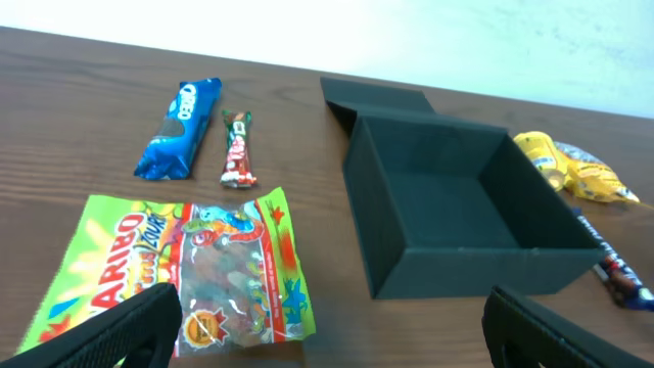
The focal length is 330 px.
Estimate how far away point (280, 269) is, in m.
0.268
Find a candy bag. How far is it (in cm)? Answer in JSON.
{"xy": [215, 249], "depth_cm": 27.0}
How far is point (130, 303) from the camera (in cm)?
7.7
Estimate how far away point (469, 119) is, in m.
0.594
